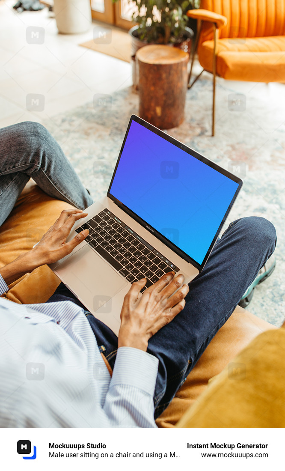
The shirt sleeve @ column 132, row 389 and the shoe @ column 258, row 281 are 66.9 cm apart.
